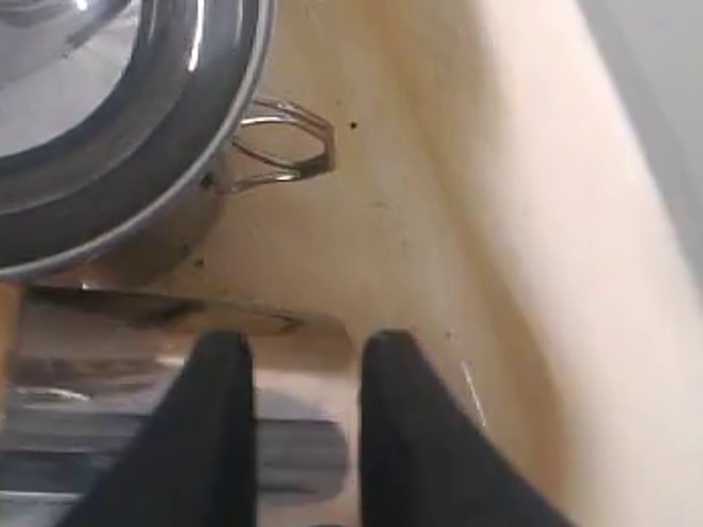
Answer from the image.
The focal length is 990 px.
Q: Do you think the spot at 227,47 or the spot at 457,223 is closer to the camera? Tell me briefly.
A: The spot at 227,47.
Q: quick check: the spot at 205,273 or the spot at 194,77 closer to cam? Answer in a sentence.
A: The spot at 194,77 is closer to the camera.
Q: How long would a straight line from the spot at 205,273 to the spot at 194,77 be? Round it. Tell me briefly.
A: 13 cm or so.
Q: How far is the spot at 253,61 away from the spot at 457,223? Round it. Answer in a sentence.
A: The distance is about 13 cm.
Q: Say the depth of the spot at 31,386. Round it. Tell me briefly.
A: Close to 22 cm.
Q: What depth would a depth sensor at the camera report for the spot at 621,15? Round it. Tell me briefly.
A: 34 cm, roughly.
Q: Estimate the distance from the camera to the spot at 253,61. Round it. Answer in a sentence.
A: It's about 19 cm away.
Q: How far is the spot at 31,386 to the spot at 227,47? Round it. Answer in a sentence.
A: That's roughly 9 cm.
